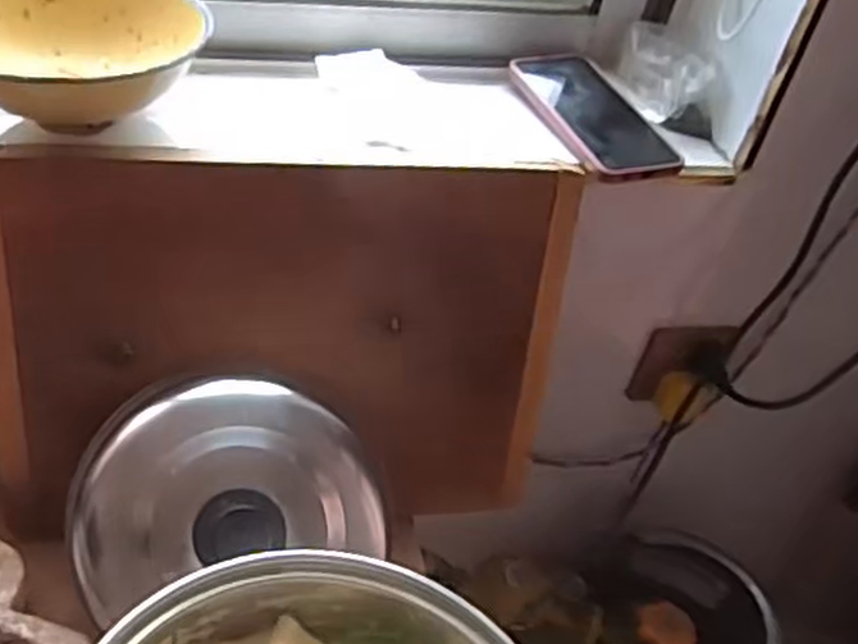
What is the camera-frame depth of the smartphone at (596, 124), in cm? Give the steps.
Opposite edges: (529, 57), (651, 176)
True size parallel to the image plane ≈ 13.8 cm
Apparent size = sqrt((651 - 529)^2 + (176 - 57)^2) = 170 px
Focal length ≈ 920 px
Depth = focal length * true size / apparent size = 920 * 13.8 / 170 = 74.7 cm
